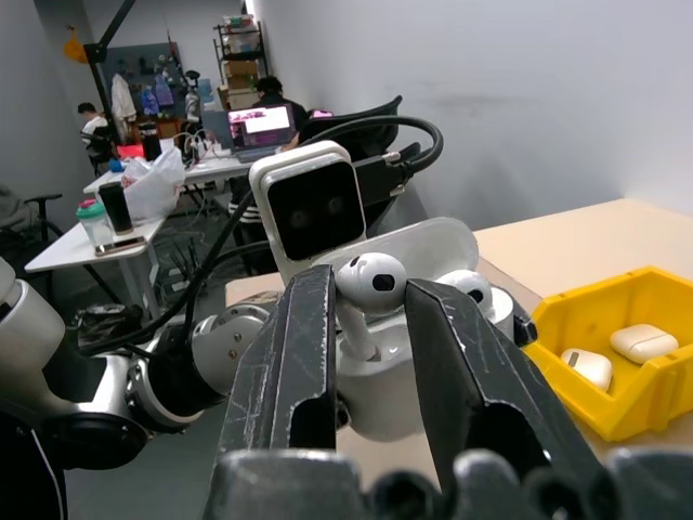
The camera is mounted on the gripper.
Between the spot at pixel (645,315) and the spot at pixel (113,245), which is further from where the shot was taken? the spot at pixel (113,245)
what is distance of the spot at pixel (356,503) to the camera 4.4 cm
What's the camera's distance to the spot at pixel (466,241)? 12.7 cm
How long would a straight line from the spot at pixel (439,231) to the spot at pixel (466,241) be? 0.9 cm
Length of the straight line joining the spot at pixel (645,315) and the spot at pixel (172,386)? 44.6 cm
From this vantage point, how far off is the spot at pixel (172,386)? 28.8 cm
